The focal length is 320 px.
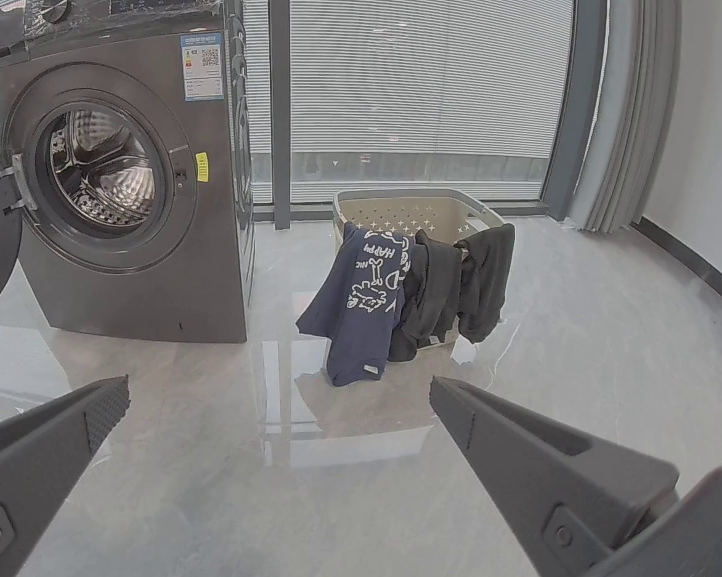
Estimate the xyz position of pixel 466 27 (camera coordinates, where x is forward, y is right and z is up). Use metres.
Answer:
(1.108, 0.528, 1.068)

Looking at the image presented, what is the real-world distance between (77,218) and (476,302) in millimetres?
922

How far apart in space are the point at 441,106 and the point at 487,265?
96.7 centimetres

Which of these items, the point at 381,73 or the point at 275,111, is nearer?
the point at 275,111

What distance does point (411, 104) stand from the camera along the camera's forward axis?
126.8 cm

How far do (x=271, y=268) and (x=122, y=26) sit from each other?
0.857 metres

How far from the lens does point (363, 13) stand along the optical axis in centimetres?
97.9

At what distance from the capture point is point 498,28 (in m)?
1.141

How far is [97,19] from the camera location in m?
0.269

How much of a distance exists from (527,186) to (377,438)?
1.608 meters

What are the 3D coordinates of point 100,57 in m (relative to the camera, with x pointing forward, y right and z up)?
(0.313, -0.406, 0.367)

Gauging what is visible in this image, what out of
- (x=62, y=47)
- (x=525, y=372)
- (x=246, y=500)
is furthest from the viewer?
(x=525, y=372)

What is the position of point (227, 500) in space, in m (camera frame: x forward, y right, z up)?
(0.512, -0.213, -0.400)

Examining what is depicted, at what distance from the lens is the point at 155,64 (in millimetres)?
354

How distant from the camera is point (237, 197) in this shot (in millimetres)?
559

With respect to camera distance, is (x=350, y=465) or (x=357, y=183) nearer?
(x=350, y=465)

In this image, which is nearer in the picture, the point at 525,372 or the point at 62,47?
the point at 62,47

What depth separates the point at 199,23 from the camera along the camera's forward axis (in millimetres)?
336

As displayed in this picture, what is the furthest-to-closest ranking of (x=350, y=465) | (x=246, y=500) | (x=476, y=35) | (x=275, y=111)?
(x=476, y=35)
(x=275, y=111)
(x=350, y=465)
(x=246, y=500)

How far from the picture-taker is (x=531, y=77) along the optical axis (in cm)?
132.7

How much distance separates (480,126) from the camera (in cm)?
141.7

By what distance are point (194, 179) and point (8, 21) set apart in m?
0.487

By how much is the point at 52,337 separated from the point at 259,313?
0.624m
